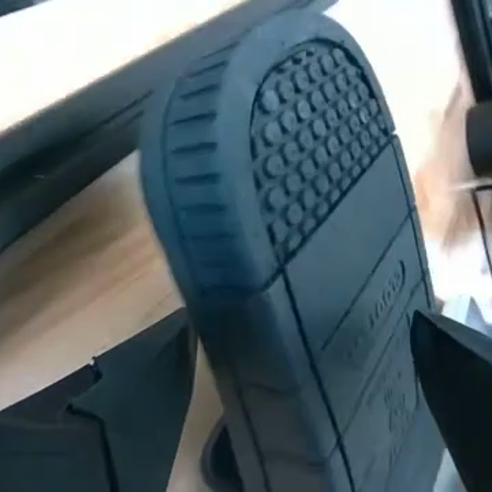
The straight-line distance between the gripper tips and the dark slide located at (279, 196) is 1.7in.
